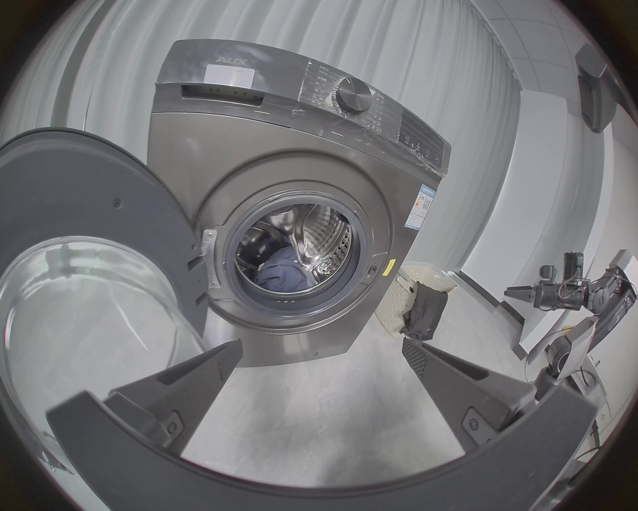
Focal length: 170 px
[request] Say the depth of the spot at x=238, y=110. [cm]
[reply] approximately 17.9 centimeters
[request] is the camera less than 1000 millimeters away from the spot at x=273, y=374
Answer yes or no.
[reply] yes
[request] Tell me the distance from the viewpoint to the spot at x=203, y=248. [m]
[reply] approximately 0.265 meters
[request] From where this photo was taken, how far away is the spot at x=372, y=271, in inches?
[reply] approximately 17.7 inches
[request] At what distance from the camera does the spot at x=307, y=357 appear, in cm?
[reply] approximately 59.3 centimeters
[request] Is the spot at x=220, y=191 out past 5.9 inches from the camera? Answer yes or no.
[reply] yes
